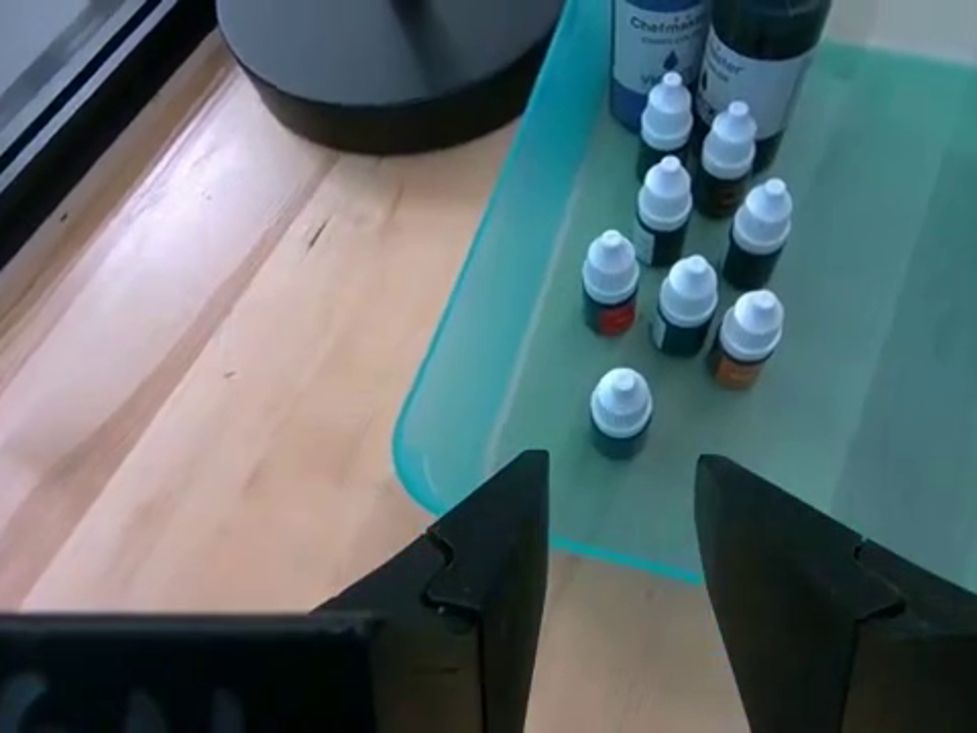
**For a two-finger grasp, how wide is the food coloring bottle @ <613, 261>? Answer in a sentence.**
I'd put it at 0.7 inches.

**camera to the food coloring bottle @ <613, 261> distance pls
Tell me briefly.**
Roughly 8.0 inches.

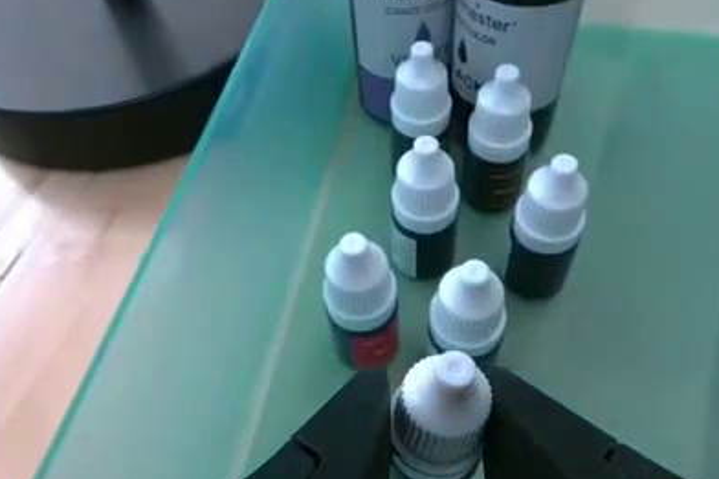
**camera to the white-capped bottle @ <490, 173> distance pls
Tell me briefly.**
Roughly 6.9 inches.

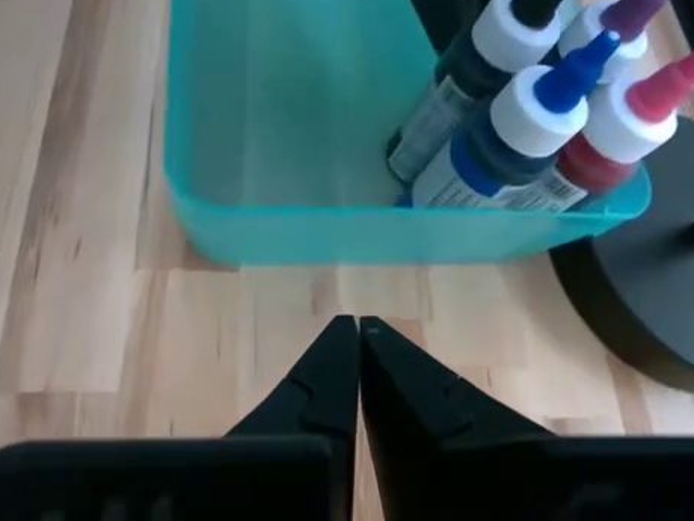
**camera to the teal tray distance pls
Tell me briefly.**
Roughly 10.5 inches.

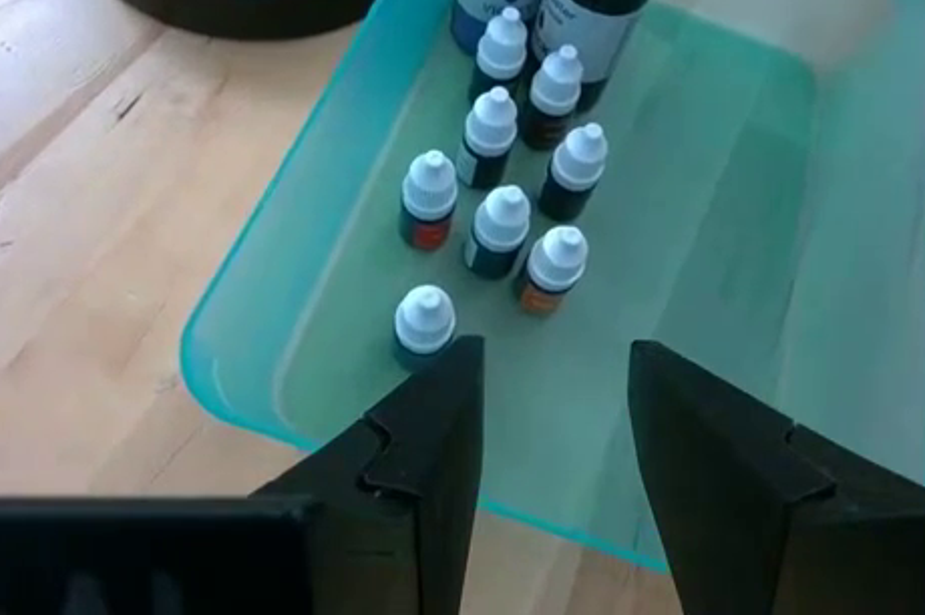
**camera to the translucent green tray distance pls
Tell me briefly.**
Roughly 10.5 inches.

